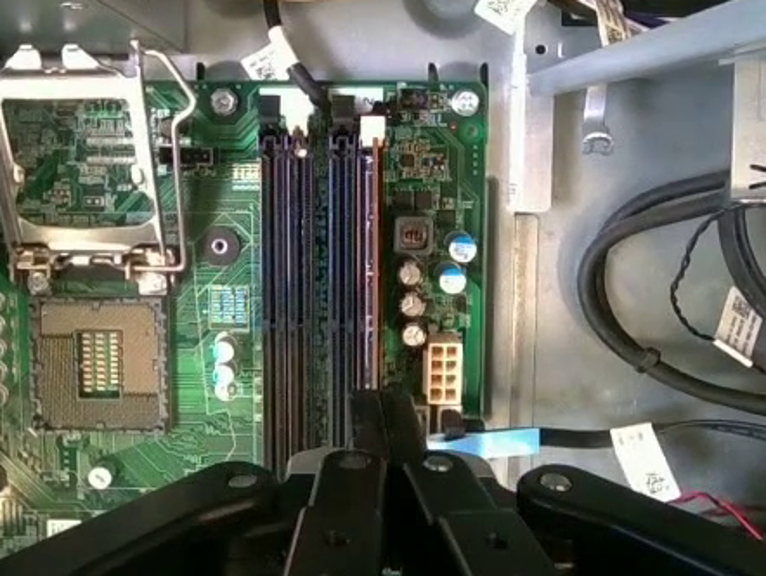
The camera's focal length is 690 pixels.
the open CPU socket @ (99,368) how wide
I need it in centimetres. About 4.0 centimetres
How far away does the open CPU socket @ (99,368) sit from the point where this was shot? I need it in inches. About 8.3 inches
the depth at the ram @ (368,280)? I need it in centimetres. About 19.8 centimetres
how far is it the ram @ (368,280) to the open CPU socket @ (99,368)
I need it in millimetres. About 89 millimetres
